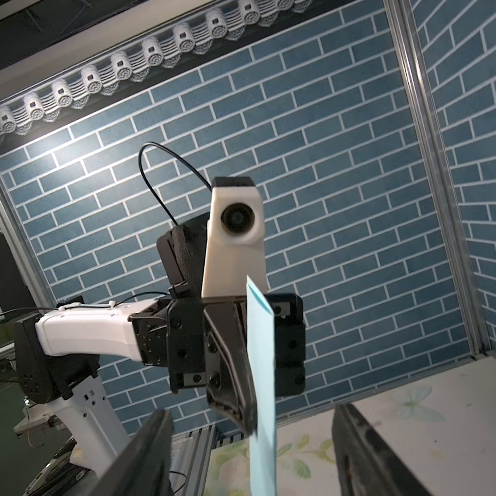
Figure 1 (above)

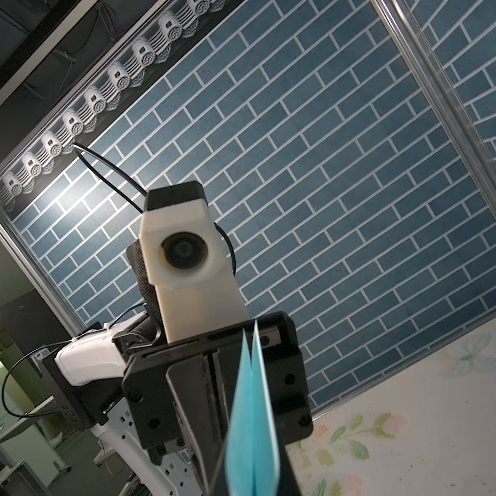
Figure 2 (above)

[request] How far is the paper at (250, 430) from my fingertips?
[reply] 2.4 cm
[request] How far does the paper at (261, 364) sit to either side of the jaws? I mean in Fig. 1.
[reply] 0.6 cm right
